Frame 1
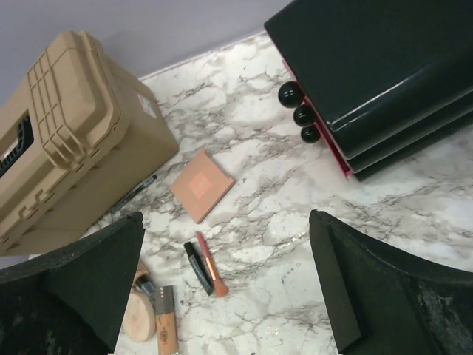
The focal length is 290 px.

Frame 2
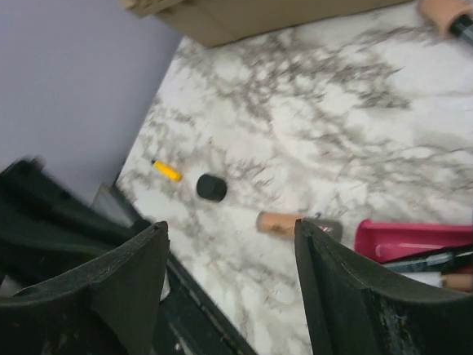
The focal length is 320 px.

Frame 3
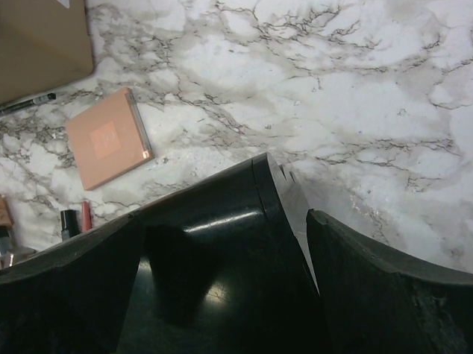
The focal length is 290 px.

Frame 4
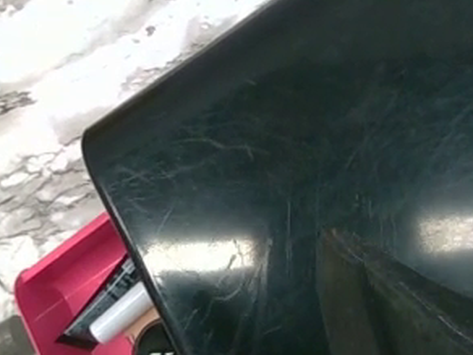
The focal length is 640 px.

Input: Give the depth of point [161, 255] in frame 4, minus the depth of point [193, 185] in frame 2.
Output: -38.2 cm.
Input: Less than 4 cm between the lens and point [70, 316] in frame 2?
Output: No.
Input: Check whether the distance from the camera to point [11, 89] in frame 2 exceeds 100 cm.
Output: No.
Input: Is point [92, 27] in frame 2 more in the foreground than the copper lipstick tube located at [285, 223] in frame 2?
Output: No.
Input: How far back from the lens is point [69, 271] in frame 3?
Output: 8.2 cm.
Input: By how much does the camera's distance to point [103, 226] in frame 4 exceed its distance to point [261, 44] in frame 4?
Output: 9.5 cm.
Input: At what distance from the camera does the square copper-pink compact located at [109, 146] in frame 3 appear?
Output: 37.0 cm.
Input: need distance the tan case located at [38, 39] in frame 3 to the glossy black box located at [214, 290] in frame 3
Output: 33.1 cm.
